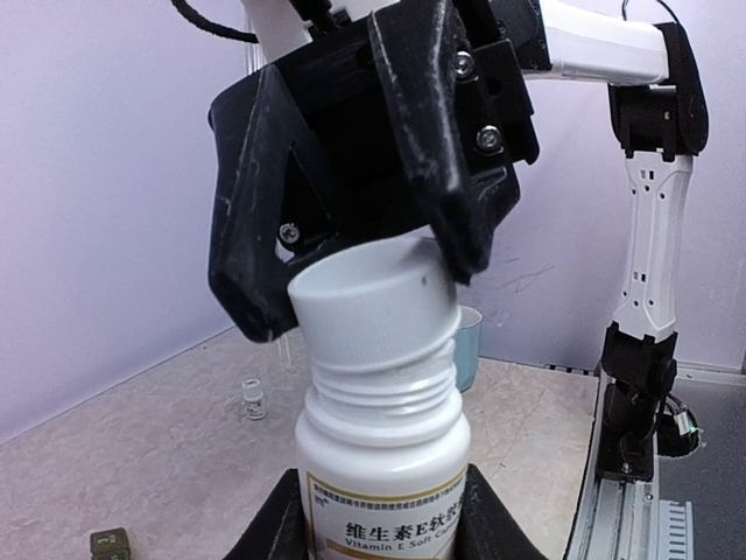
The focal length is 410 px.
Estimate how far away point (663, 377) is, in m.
0.357
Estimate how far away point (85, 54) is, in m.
0.498
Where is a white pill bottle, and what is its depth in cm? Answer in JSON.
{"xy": [381, 428], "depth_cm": 6.2}
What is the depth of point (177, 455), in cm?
45.3
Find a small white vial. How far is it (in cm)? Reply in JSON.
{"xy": [254, 405], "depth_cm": 52.8}
